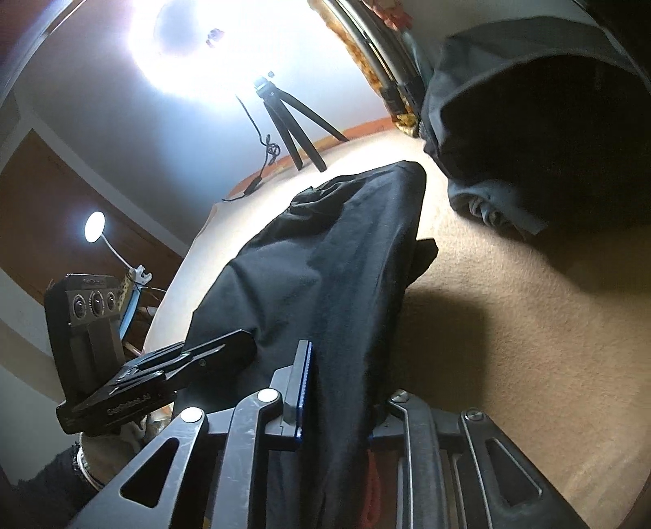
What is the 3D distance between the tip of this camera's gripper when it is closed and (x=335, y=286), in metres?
0.035

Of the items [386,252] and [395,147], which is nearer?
[386,252]

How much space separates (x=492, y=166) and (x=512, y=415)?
15.7cm

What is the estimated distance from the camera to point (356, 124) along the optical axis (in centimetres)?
42.9

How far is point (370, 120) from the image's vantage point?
0.407m

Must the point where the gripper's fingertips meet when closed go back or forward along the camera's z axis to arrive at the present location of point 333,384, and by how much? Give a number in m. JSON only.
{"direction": "back", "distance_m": 0.032}

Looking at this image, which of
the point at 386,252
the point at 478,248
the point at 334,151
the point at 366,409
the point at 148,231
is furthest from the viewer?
the point at 148,231

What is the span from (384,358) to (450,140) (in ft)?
0.417

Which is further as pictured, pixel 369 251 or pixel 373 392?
pixel 369 251

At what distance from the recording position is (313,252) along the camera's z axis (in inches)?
6.51

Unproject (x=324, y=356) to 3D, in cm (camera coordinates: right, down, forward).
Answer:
(-0.1, 3.3, 11.0)

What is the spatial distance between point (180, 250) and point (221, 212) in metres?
1.322

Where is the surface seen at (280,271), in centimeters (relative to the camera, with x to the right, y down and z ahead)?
(-3.1, -0.7, 16.8)

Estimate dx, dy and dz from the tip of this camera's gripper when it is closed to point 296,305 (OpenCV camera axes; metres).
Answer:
(-0.019, -0.023, 0.016)

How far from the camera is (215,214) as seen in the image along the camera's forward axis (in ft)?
2.252

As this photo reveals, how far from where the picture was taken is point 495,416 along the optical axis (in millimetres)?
107

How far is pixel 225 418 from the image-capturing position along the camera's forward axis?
2.84 inches

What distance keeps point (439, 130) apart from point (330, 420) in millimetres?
163

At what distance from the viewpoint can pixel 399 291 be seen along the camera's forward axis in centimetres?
10.4

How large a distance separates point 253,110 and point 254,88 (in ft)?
0.599

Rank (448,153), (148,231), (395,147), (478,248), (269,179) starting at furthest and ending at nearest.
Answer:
1. (148,231)
2. (269,179)
3. (395,147)
4. (478,248)
5. (448,153)

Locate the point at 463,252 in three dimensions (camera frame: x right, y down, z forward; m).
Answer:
(0.106, -0.023, 0.176)

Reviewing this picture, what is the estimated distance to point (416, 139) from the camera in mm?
289

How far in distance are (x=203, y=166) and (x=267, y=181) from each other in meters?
0.361

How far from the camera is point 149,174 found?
0.839 m

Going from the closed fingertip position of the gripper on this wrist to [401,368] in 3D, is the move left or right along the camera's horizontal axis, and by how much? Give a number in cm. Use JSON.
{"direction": "right", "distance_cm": 4.9}
